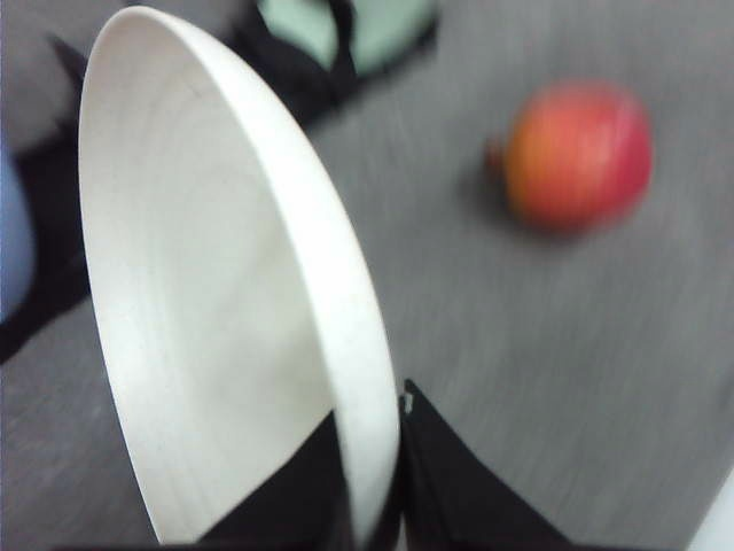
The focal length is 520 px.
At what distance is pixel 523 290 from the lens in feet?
0.97

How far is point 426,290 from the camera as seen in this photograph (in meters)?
0.30

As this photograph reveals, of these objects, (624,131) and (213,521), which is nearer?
(213,521)

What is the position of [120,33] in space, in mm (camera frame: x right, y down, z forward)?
(-70, -65, 140)

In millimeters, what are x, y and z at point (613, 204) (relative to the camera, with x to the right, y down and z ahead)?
(125, -38, 283)

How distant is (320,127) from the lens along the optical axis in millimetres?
367

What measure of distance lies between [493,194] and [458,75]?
0.12 meters

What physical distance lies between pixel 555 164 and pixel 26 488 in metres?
0.32

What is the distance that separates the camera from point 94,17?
43.9 centimetres

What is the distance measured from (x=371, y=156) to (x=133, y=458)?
0.741 feet

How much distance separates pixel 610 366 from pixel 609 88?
0.21 meters

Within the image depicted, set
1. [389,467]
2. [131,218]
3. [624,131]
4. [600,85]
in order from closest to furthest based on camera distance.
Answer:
1. [389,467]
2. [131,218]
3. [624,131]
4. [600,85]

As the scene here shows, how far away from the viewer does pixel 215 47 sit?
0.312ft

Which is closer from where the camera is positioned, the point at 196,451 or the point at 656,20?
the point at 196,451

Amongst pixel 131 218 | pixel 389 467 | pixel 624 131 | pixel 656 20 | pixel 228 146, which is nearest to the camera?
pixel 389 467

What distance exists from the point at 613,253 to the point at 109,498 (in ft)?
0.97

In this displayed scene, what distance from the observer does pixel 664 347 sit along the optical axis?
27.5 cm

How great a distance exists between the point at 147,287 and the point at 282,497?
17.3 cm

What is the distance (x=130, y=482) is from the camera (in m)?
0.26

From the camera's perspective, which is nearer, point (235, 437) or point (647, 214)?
point (235, 437)

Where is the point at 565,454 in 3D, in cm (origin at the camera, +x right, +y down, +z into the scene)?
(8.8, 8.6, 25.2)

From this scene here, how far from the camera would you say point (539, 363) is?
274mm

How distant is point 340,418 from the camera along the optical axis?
79 millimetres
